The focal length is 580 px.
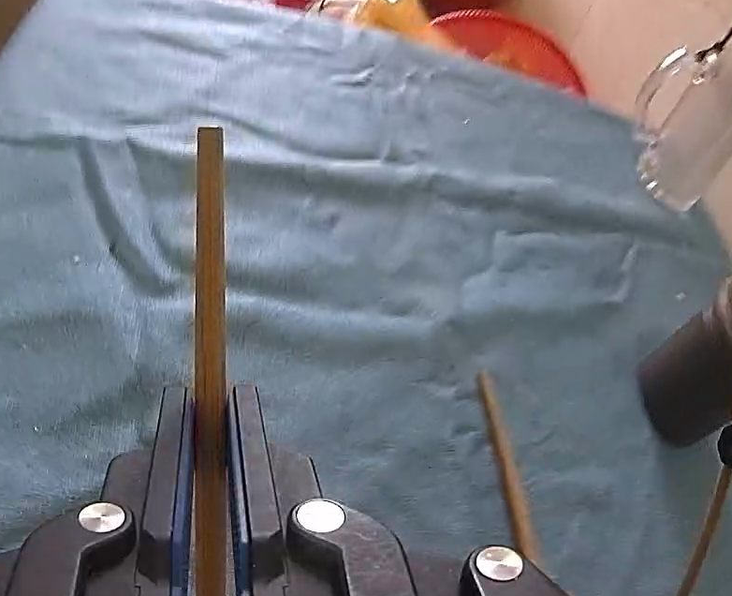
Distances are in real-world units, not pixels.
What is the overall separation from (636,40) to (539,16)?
31.9 centimetres

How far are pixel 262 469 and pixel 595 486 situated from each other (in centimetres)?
28.3

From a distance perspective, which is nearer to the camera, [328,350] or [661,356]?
[328,350]

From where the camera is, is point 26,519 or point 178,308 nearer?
point 26,519

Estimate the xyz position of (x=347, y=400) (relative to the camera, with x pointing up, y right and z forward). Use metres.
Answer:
(-0.050, -0.008, 0.281)

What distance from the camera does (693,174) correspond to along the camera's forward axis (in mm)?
515

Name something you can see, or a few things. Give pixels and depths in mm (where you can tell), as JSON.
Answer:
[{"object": "blue towel", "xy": [308, 156], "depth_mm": 369}, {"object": "wooden chopstick", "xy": [209, 286]}, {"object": "clear glass mug", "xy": [692, 137]}]

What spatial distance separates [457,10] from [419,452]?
1.198 metres

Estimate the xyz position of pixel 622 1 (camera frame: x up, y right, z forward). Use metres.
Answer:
(0.484, 0.483, 0.840)

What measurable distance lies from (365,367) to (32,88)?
0.914 feet

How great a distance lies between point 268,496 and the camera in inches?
3.26

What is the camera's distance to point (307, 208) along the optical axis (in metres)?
0.343

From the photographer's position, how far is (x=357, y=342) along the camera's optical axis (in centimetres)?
30.2

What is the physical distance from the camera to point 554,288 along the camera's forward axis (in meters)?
0.388

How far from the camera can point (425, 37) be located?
82.1 cm

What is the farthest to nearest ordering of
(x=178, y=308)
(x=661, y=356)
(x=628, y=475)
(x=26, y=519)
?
(x=661, y=356)
(x=628, y=475)
(x=178, y=308)
(x=26, y=519)

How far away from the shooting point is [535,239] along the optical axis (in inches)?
16.19

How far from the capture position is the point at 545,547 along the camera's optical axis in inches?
10.88
